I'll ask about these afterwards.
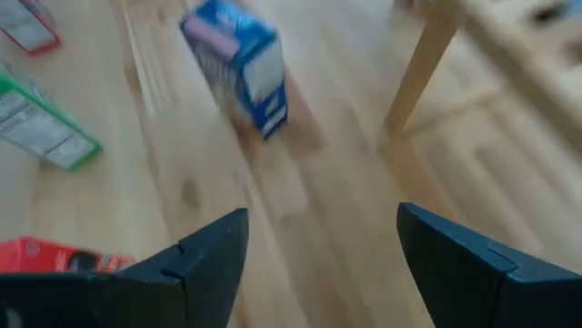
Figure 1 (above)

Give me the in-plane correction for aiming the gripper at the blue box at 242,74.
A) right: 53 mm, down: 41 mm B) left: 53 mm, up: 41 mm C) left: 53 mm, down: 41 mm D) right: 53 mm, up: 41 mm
B) left: 53 mm, up: 41 mm
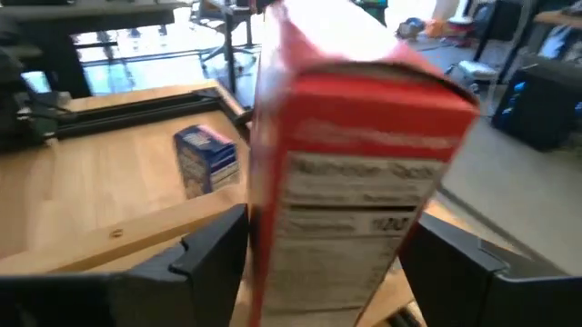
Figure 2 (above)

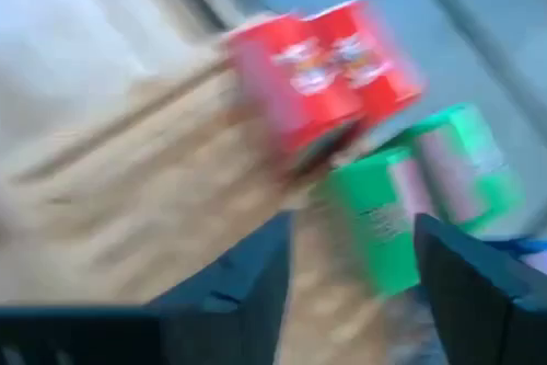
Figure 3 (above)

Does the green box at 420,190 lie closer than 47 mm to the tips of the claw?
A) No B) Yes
A) No
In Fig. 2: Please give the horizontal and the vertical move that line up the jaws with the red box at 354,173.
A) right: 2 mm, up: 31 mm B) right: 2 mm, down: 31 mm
A) right: 2 mm, up: 31 mm
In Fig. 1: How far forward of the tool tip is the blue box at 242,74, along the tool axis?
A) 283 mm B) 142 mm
B) 142 mm
